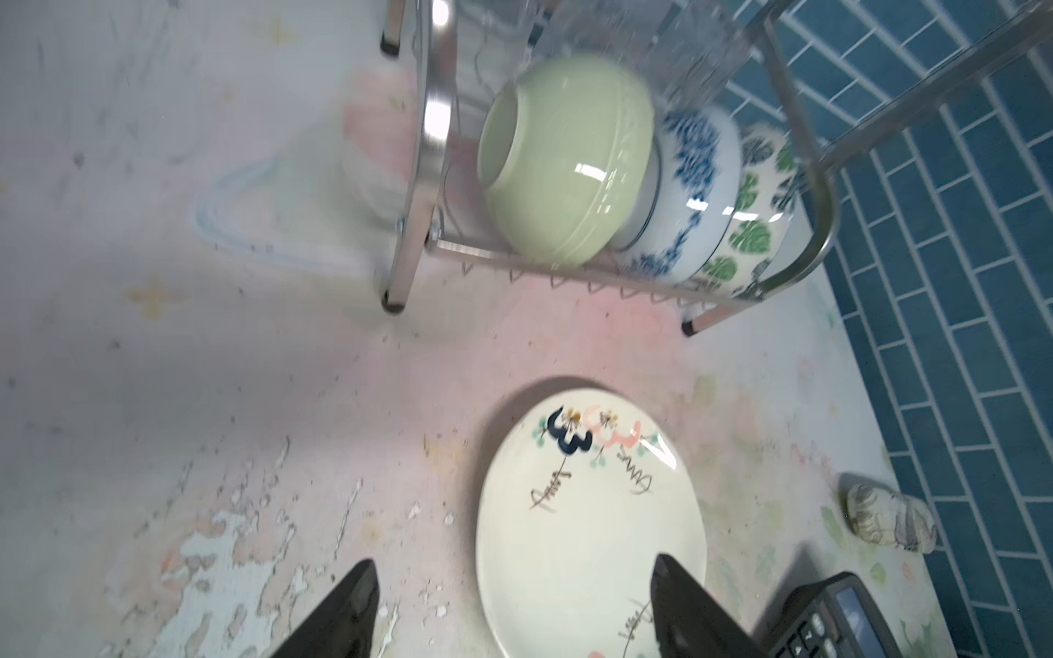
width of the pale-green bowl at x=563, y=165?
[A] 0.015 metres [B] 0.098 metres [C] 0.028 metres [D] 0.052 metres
[B] 0.098 metres
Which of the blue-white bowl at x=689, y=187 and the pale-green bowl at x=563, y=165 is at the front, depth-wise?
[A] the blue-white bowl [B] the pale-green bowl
[B] the pale-green bowl
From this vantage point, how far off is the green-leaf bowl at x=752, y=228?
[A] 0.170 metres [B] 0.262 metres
[B] 0.262 metres
